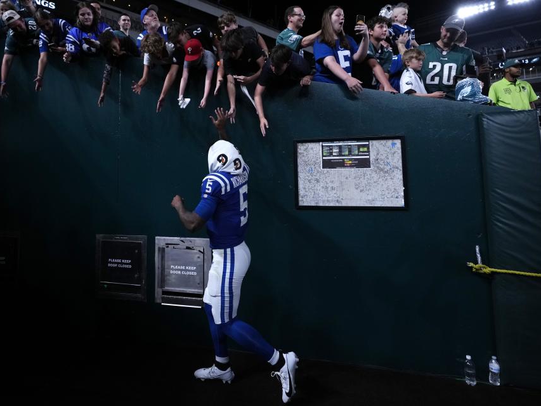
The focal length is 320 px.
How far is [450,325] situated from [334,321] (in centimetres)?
96

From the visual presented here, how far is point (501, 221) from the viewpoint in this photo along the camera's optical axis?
2609mm

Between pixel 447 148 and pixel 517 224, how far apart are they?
0.80 m

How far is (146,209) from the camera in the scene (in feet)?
11.2

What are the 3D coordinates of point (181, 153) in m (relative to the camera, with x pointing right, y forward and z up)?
(-0.95, 3.36, 0.52)

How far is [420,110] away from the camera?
282cm

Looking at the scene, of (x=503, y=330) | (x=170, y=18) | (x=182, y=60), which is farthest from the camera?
(x=170, y=18)

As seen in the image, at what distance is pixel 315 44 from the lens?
10.6 feet

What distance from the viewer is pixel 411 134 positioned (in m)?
2.84

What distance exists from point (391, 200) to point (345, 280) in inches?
32.8

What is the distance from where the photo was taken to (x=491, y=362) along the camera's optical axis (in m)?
2.62

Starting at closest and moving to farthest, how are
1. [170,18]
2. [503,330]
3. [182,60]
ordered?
[503,330] < [182,60] < [170,18]

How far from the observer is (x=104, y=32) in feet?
10.9

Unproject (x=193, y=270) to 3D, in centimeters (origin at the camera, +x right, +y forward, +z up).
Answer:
(-80, 327, -70)

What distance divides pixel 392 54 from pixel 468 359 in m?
3.45

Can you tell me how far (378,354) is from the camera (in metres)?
2.88

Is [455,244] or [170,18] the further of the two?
[170,18]

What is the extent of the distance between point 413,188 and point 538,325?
1390 millimetres

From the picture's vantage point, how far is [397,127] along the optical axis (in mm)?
2866

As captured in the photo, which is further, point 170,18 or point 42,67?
point 170,18

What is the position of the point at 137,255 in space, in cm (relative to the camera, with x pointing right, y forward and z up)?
(-144, 342, -57)

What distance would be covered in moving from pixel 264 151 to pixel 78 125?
2229 mm

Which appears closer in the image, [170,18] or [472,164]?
[472,164]
